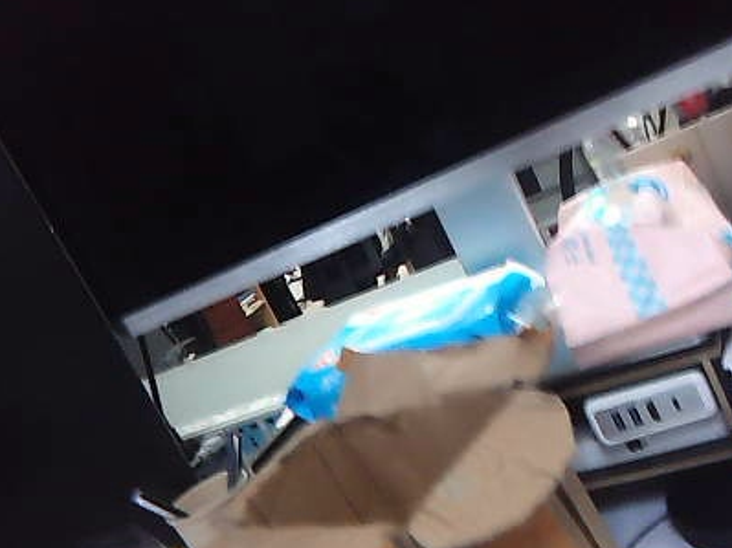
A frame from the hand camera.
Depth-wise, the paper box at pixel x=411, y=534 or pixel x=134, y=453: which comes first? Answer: The paper box at pixel x=411, y=534 is nearer.
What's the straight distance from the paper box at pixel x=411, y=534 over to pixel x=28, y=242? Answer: Best guess: 479 millimetres.
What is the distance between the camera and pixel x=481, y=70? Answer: About 554 millimetres.
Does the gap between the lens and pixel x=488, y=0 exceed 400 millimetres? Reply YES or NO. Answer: YES.
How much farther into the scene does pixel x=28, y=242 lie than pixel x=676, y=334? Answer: About 231 millimetres further away.
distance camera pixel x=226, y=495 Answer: Looks like 745 millimetres.
